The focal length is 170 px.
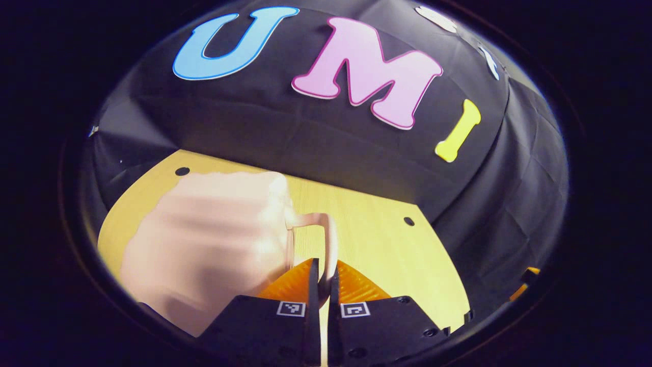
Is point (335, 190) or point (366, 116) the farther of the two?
point (335, 190)

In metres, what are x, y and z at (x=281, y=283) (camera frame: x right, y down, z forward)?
(-0.030, 0.076, 0.092)

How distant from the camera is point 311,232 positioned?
1.246 ft

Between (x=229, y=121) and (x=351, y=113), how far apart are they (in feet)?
1.229

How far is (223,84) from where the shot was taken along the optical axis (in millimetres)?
306

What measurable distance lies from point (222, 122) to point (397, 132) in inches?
22.18

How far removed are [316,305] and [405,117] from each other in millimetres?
503

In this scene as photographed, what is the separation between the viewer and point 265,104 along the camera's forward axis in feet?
1.260

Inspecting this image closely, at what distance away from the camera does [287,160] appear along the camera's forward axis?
51.1cm

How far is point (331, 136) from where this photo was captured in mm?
476

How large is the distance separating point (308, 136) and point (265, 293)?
18.35 inches

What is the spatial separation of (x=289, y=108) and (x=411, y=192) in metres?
0.593

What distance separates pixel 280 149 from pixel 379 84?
1.197 ft

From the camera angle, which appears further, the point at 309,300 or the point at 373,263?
the point at 373,263

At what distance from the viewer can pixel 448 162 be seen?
0.532 m

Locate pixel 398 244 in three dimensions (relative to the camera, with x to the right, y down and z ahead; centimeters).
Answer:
(21.1, 19.2, 41.3)

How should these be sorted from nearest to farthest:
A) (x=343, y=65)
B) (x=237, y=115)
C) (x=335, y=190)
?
(x=343, y=65)
(x=237, y=115)
(x=335, y=190)

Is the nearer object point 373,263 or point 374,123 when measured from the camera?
point 373,263

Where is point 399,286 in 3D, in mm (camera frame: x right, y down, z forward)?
(175, 269, 288)

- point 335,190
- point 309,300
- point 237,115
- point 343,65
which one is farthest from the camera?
point 335,190

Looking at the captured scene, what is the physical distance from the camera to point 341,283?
3.69 inches

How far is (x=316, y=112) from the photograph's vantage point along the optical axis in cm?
41.8

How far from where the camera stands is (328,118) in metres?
0.433
